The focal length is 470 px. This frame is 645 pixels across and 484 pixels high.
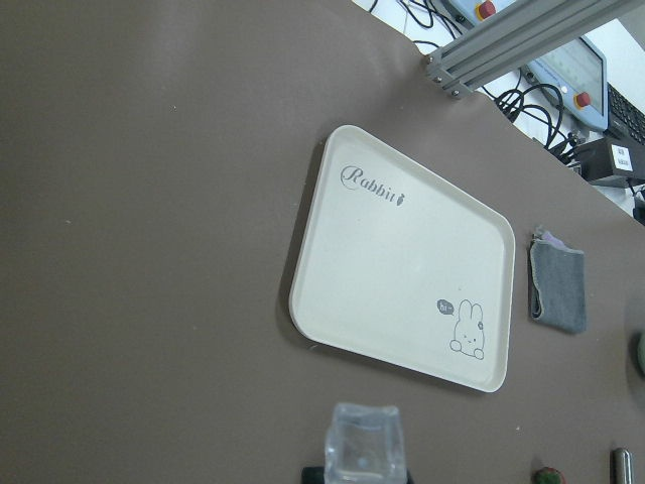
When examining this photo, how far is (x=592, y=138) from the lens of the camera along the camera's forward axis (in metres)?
1.002

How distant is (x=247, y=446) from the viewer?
370 millimetres

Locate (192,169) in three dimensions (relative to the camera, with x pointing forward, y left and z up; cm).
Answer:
(38.1, 10.6, 6.1)

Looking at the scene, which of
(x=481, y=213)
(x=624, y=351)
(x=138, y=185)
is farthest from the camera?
(x=624, y=351)

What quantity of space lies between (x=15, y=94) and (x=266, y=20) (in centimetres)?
23.3

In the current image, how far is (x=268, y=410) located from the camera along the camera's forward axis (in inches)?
15.17

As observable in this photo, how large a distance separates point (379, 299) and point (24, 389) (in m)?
0.305

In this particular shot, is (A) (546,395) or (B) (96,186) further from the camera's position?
(A) (546,395)

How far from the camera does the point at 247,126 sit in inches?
16.43

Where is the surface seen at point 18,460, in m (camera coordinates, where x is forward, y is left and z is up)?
(0.284, 0.186, -0.132)

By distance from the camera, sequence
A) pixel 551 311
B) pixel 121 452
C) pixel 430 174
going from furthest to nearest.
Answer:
pixel 551 311 > pixel 430 174 > pixel 121 452

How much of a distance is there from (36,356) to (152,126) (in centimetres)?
18.5

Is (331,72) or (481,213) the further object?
(481,213)

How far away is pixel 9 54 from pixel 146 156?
10.9 centimetres

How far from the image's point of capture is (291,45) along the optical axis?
0.461m

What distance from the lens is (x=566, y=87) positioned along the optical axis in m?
0.946

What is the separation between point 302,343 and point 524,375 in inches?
13.23

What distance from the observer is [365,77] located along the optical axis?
0.514 m

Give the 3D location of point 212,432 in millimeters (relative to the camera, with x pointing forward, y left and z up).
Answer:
(356, 84, -142)

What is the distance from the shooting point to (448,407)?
1.660ft

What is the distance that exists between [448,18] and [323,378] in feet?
2.031

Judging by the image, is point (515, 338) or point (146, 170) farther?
point (515, 338)

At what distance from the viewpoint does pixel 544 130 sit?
0.875 metres
